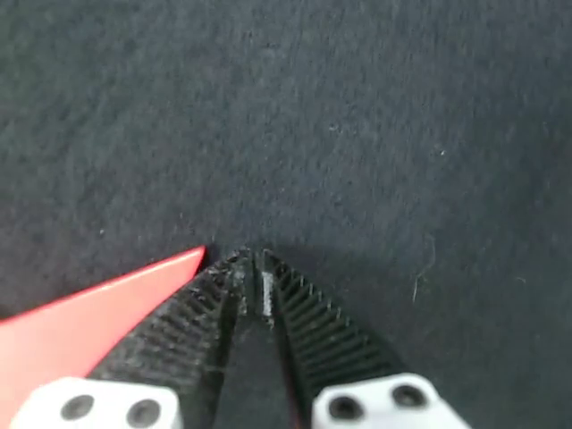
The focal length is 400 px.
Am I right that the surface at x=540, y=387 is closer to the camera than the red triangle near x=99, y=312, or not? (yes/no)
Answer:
no
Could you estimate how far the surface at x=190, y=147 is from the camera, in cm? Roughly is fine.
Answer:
The depth is 13 cm.
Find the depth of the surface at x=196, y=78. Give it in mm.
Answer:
Around 123 mm.
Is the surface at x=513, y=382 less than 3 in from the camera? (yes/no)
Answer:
no
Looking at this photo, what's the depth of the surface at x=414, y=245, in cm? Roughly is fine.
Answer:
It's about 14 cm away.
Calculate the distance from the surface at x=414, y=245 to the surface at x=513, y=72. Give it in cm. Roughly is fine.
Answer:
About 7 cm apart.
